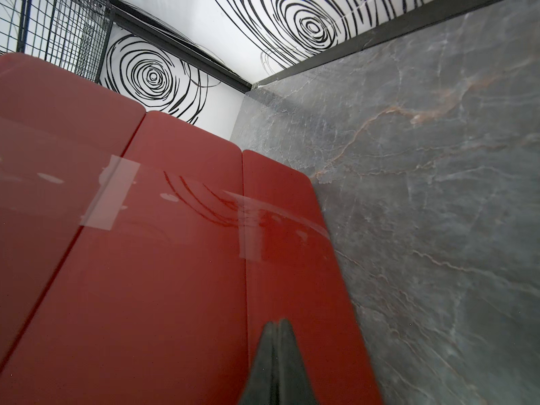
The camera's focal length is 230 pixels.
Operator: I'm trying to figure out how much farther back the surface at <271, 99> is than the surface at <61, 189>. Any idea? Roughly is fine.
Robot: The gap is 32 centimetres.
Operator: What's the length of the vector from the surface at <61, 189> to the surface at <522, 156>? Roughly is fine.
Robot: My estimate is 20 centimetres.
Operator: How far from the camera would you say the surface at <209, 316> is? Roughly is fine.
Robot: Around 10 centimetres.
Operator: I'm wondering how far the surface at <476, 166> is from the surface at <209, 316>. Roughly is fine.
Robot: I'd say 14 centimetres.
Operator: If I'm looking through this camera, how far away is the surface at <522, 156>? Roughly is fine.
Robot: The depth is 9 centimetres.
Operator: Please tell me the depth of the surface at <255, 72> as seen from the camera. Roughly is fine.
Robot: Around 58 centimetres.
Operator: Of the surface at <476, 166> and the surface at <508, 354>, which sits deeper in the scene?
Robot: The surface at <476, 166> is further away.
